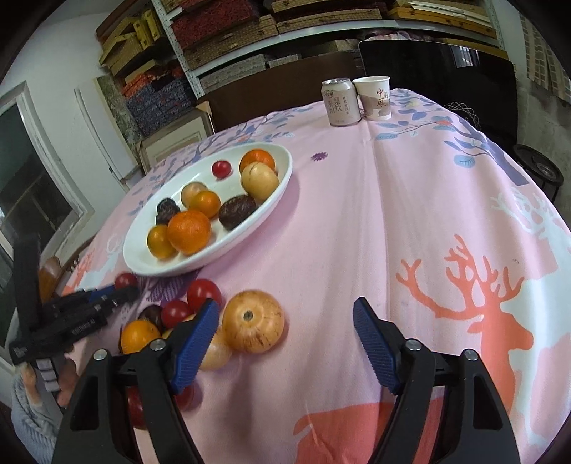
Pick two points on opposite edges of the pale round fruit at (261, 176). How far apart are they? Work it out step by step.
Real span ≈ 3.5 cm
Edge pixels: (248, 193), (269, 167)
Apparent span = √((269 - 248)² + (193 - 167)²) = 33 px
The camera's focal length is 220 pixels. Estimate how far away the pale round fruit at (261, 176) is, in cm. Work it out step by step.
Distance from the camera = focal length × real span / apparent span = 220 × 3.5 / 33 = 23.3 cm
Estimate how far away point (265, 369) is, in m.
0.128
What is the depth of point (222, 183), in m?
0.319
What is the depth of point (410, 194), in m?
0.184
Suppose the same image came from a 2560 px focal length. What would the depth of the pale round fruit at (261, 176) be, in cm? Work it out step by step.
Distance from the camera = focal length × real span / apparent span = 2560 × 3.5 / 33 = 271.5 cm
